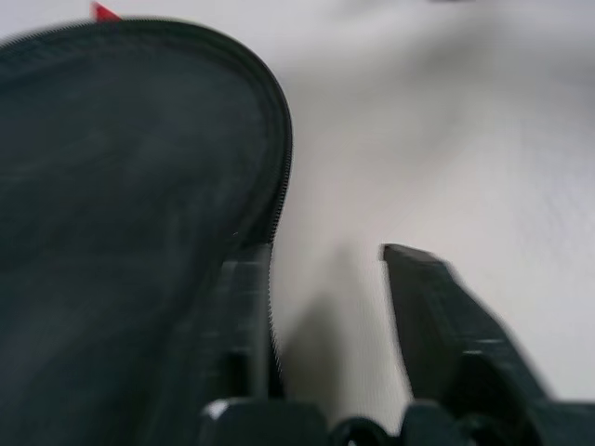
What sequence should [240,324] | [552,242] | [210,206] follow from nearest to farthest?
[240,324]
[210,206]
[552,242]

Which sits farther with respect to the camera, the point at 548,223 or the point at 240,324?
the point at 548,223

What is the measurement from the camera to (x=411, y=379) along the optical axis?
7.3 centimetres

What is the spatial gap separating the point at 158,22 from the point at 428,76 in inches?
5.59

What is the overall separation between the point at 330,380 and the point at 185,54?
0.459 ft

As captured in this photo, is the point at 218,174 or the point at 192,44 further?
the point at 192,44

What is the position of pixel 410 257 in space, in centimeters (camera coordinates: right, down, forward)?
(2.6, 0.7, 8.2)

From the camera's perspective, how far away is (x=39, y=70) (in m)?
0.156

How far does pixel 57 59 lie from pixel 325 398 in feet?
0.574

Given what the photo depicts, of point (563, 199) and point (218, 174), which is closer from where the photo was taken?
point (218, 174)

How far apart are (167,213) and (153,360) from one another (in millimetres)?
49

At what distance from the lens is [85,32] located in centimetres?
16.2

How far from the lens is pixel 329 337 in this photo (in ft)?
0.387

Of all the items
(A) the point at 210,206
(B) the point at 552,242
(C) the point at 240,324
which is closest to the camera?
(C) the point at 240,324

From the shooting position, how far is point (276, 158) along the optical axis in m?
0.117

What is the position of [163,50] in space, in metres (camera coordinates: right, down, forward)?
(-0.058, -0.077, 0.158)

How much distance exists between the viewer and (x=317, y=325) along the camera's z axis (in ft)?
0.395

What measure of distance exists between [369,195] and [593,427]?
0.111 metres

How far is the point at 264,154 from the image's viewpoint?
11.7cm

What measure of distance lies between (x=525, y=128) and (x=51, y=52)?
225 mm

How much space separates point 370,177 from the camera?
157mm

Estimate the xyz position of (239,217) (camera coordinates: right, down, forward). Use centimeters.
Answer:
(-1.6, -0.2, 10.4)

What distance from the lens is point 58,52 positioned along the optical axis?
159 millimetres
